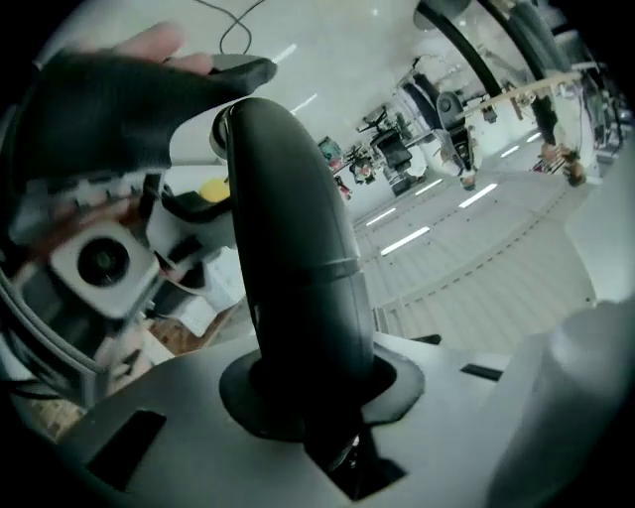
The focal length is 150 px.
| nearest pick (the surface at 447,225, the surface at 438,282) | the surface at 438,282 |
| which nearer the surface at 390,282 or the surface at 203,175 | the surface at 203,175 |
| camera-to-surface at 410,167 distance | 2.59 m |
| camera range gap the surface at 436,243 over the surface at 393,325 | 0.83 m |
